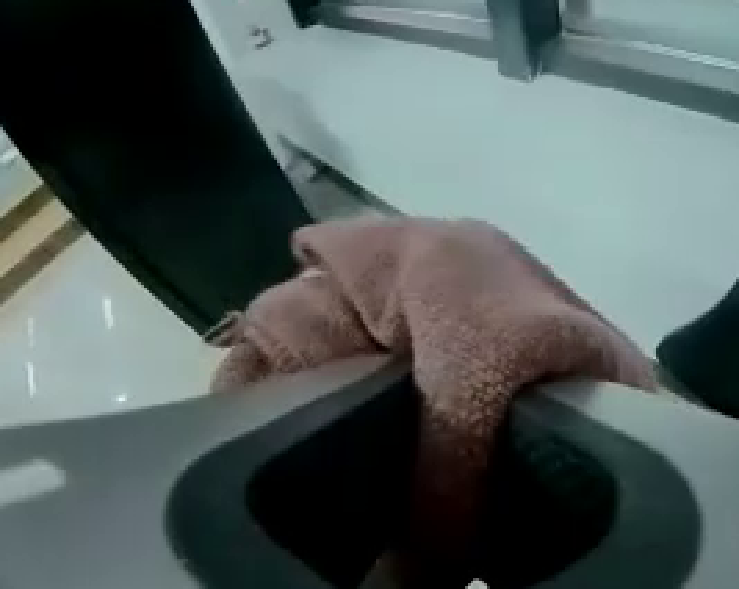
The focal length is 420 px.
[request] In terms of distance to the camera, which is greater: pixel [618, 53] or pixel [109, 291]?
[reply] pixel [109, 291]
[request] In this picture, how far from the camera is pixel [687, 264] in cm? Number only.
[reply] 41.3
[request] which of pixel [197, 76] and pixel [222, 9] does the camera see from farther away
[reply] pixel [222, 9]
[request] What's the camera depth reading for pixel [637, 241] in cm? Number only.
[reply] 45.6
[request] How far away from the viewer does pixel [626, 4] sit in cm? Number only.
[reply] 49.4
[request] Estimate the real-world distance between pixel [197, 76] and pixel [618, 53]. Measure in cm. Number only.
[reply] 80.2
